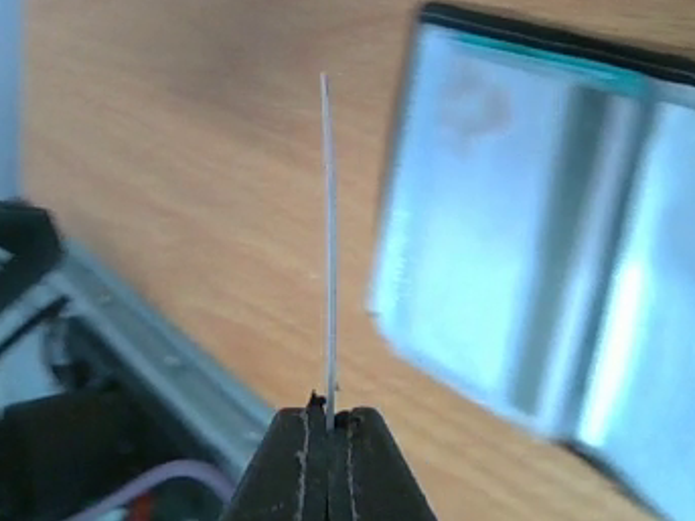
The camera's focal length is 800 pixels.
[request] From the camera's viewpoint, is point (280, 201) closer in than point (497, 112)? Return a boolean.
[reply] False
[request] So how far away from us is point (150, 39) in this picture? [millimeters] Roughly is fine. Digits only.
[reply] 387
[request] How far away from the viewer does point (286, 473) sit? [millimeters] Roughly is fine. Digits only.
[reply] 77
[request] Looking at this photo, is point (369, 276) farther from the camera than point (667, 475)? Return a boolean.
[reply] True
[request] How far are point (667, 475) and point (369, 276) from each other? [millimeters] Roughly is fine. Digits only.
[reply] 119
